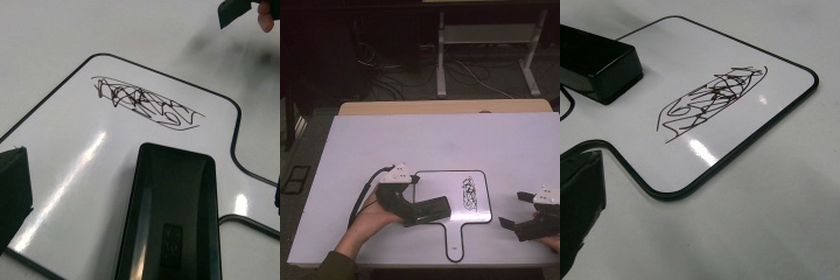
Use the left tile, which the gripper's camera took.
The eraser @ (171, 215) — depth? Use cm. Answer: about 13.1 centimeters
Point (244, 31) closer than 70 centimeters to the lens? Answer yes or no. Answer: yes
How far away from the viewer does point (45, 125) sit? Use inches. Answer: about 7.7 inches
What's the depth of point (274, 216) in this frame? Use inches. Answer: about 6.9 inches
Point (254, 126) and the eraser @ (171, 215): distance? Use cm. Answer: about 14.8 centimeters
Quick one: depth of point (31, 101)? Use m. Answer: about 0.214 meters
